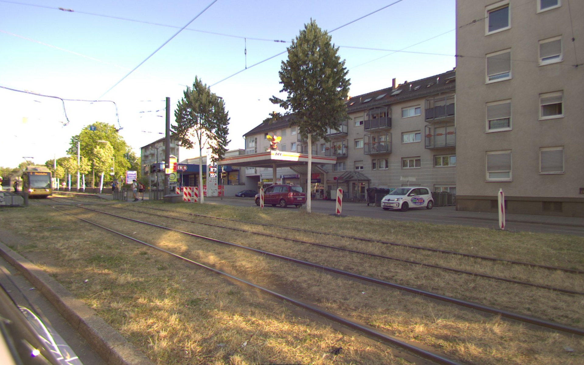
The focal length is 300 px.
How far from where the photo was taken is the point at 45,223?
1097 cm

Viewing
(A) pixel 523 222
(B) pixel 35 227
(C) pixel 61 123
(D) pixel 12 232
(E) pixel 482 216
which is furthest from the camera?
(C) pixel 61 123

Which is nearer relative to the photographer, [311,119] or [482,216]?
[311,119]

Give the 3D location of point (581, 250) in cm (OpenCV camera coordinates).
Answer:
(604, 139, 623)

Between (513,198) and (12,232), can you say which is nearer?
(12,232)

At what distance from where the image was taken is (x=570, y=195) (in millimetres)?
14647

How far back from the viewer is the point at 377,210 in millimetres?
19697

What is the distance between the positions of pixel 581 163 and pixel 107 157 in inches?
1834

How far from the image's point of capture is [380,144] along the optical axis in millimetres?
38173

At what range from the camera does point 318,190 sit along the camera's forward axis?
46456 millimetres

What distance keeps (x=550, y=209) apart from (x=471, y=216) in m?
4.10

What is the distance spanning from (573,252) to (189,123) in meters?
18.0

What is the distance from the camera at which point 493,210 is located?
16925 mm

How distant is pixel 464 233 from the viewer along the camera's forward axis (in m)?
8.45

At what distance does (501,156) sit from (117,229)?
18.9 metres

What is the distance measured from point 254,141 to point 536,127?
4732 centimetres

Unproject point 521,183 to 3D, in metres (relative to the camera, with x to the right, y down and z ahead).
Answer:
(12.33, 0.12, 15.97)

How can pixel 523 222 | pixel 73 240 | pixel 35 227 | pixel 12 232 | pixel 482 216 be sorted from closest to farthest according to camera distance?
pixel 73 240
pixel 12 232
pixel 35 227
pixel 523 222
pixel 482 216

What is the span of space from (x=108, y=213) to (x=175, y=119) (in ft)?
23.4

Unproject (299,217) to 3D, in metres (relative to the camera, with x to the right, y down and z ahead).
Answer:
(0.51, 1.45, 12.81)

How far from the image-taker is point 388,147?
37367mm

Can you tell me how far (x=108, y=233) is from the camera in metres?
9.06
